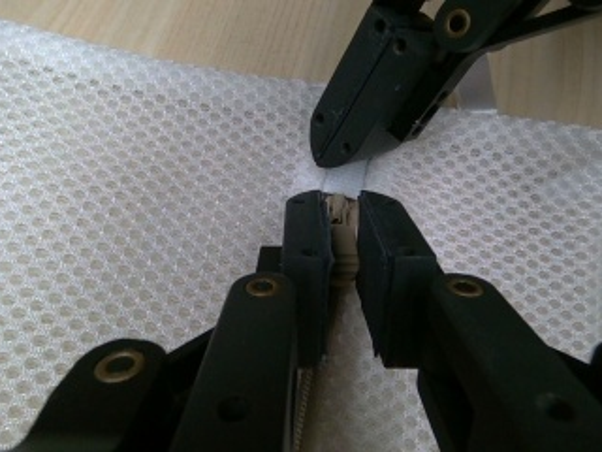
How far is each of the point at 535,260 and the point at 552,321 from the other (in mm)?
18

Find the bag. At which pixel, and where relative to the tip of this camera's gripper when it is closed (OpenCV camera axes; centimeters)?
[104,209], offset (-6.7, -0.6, 0.3)

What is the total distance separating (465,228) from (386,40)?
59 millimetres

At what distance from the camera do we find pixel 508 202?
0.118 metres

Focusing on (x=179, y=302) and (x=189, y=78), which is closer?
(x=179, y=302)

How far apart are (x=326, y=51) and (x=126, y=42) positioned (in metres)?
0.066

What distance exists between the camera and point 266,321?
6.0cm

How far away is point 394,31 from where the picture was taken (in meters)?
0.081

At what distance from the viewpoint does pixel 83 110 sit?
12.4 centimetres

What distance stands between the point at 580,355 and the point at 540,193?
46 millimetres

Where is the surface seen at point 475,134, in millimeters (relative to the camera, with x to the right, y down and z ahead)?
(53, -28, 123)

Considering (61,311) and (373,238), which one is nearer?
(373,238)

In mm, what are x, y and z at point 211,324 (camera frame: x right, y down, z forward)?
(-23, 25, 105)

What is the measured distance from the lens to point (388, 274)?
2.78 inches

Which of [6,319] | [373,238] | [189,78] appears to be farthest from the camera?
[189,78]

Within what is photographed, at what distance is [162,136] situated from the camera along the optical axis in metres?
0.124

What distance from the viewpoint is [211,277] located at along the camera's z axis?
0.360 ft

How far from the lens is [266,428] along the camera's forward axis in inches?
1.72
